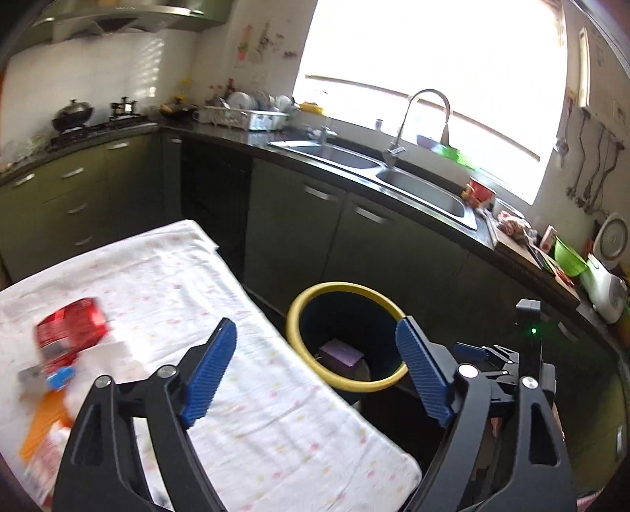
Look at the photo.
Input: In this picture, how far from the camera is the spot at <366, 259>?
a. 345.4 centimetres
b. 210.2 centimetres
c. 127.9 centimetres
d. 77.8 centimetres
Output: d.
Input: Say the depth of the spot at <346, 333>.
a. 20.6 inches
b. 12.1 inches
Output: a.
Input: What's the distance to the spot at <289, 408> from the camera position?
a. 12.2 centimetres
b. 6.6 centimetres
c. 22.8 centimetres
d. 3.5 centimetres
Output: c.
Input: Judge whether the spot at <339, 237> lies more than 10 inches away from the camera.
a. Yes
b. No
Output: a.
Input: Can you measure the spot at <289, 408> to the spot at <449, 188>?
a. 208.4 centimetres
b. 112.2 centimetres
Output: b.
